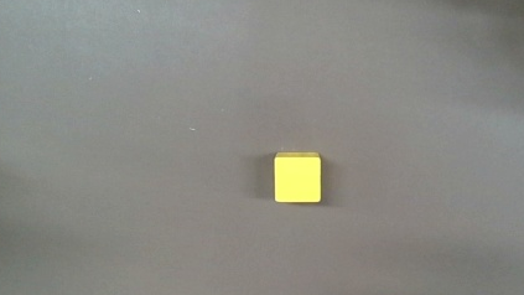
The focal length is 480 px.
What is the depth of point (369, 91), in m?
0.55
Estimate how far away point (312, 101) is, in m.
0.55
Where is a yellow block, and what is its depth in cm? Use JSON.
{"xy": [296, 179], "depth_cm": 52.3}
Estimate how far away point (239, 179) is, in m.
0.57
